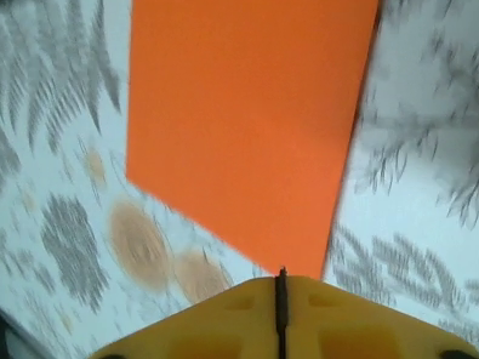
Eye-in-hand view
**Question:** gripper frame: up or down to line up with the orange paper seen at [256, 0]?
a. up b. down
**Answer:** a

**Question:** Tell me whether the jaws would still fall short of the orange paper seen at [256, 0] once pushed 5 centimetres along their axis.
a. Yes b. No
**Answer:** a

